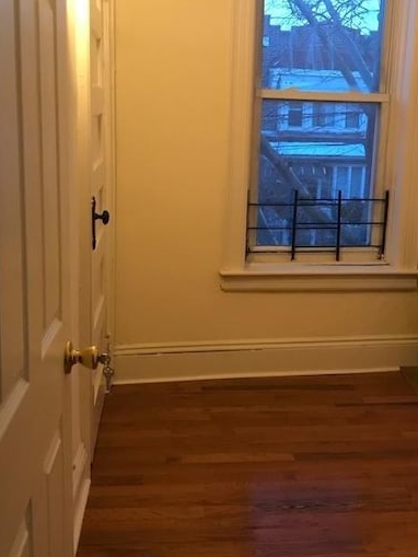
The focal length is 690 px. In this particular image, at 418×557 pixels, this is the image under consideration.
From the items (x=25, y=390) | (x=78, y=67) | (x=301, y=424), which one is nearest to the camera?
(x=25, y=390)

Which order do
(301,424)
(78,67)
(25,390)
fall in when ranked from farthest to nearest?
1. (301,424)
2. (78,67)
3. (25,390)

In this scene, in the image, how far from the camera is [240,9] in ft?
10.7

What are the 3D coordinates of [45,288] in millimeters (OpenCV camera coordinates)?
(-280, 17, 1193)

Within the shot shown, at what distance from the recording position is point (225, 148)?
3432 millimetres

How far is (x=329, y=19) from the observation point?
3.49 metres

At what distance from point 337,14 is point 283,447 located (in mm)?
2167

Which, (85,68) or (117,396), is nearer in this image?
(85,68)

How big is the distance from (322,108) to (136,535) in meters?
2.30

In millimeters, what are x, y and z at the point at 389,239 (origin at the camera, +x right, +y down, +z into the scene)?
(980, -215, 3715)

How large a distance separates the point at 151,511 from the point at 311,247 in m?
1.77

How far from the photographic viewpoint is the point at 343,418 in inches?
128

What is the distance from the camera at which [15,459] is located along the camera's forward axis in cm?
101

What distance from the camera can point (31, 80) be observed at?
1058mm

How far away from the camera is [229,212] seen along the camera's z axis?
3502 millimetres

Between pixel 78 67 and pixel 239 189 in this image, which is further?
pixel 239 189

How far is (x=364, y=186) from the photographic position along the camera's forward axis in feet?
12.2

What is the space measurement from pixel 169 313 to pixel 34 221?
2.51 m

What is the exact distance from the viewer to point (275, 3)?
3.44 m

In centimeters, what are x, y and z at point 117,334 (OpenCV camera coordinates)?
(-47, 29, 355)

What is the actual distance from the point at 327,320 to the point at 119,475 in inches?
59.5

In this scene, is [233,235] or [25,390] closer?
[25,390]

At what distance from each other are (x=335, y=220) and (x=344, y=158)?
34 centimetres
